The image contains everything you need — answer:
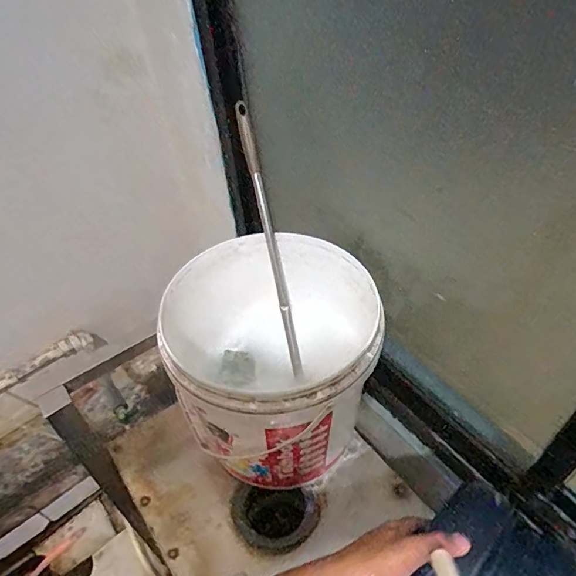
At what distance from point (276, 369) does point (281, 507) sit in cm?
25.2

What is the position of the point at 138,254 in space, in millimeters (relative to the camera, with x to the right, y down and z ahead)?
(-378, -85, 1160)

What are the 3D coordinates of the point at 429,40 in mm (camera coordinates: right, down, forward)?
(216, -378, 702)

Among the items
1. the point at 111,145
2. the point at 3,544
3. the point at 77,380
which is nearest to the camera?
the point at 77,380

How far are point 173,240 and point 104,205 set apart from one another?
0.232 metres

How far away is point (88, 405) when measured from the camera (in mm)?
1183

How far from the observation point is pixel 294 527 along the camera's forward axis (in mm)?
717

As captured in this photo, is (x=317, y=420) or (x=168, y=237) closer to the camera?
(x=317, y=420)

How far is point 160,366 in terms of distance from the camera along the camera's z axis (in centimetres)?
127.0

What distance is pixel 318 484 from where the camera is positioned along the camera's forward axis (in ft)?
2.467

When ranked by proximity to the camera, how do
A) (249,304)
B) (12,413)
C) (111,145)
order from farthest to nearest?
1. (12,413)
2. (111,145)
3. (249,304)

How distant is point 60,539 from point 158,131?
3.970 feet

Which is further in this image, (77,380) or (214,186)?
(214,186)

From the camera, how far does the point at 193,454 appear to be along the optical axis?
34.71 inches

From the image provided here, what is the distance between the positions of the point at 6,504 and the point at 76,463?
0.602 feet

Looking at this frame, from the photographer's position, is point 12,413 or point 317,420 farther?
point 12,413

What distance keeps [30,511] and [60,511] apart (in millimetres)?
107

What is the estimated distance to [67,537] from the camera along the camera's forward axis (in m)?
1.358

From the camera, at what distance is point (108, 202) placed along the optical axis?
103.6 cm

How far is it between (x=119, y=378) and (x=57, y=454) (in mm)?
253

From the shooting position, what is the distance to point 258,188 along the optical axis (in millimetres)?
708

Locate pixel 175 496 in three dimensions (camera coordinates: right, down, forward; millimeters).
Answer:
(-186, 344, 760)

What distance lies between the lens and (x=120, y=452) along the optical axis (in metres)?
0.799
